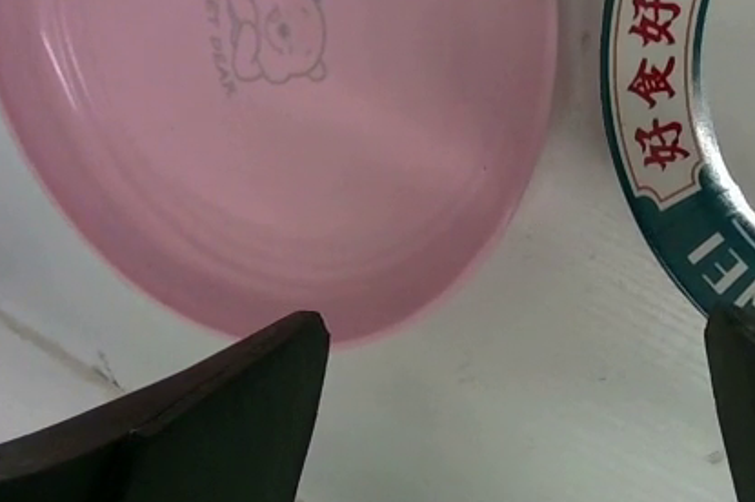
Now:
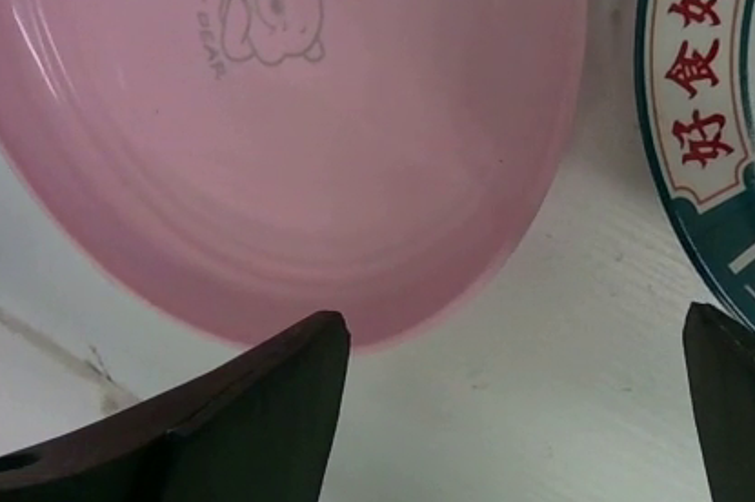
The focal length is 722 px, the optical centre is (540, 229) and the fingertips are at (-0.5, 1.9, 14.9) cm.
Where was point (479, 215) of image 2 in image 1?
[464, 218]
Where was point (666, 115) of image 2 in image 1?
[629, 123]
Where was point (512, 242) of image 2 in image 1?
[491, 242]
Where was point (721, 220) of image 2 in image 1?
[680, 217]
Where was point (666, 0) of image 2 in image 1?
[627, 23]
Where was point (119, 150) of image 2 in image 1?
[134, 162]
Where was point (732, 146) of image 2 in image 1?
[688, 150]
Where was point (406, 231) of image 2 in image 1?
[397, 234]
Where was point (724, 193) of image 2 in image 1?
[682, 192]
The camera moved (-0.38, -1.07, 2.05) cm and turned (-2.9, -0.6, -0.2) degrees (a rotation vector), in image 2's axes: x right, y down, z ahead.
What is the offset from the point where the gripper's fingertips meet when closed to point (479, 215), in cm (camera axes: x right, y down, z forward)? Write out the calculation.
In image 1: (464, 218)
Lens distortion: small
Without the rotation = (464, 218) rotated by (2.9, 0.6, 0.2) degrees = (472, 181)
Disparity in y = 181 - 215 = -34 px
Pixels from centre = 181 - 229 = -48 px
Depth = (focal length * move down - pixels from centre * move ahead) / disparity = (722 * (-1.07) - (-48) * 2.05) / (-34) = (-772.54 - (-98.4)) / (-34) = -674.14 / (-34) = 19.8 cm
Right of the camera = (x - centre x) * depth / focal length = (479 - 540) * 19.8 / 722 = -1.7 cm
Down from the camera = (y - centre y) * depth / focal length = (215 - 229) * 19.8 / 722 = -0.4 cm
Offset = (right, down, depth) - fingertips = (-1.7, -0.4, 19.8) - (-0.5, 1.9, 14.9) = (-1.2, -2.3, 4.9) cm
Would the fingertips close on that exact spot? no
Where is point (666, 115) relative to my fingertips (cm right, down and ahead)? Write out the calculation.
In image 1: (629, 123)
Lens distortion: small
Without the rotation = (629, 123) rotated by (2.9, 0.6, 0.2) degrees = (638, 86)
Disparity in y = 86 - 115 = -29 px
Pixels from centre = 86 - 229 = -143 px
Depth = (focal length * move down - pixels from centre * move ahead) / disparity = (722 * (-1.07) - (-143) * 2.05) / (-29) = (-772.54 - (-293.15)) / (-29) = -479.39 / (-29) = 16.5 cm
Right of the camera = (x - centre x) * depth / focal length = (666 - 540) * 16.5 / 722 = 2.9 cm
Down from the camera = (y - centre y) * depth / focal length = (115 - 229) * 16.5 / 722 = -2.6 cm
Offset = (right, down, depth) - fingertips = (2.9, -2.6, 16.5) - (-0.5, 1.9, 14.9) = (3.4, -4.5, 1.6) cm
Would the fingertips close on that exact spot? no
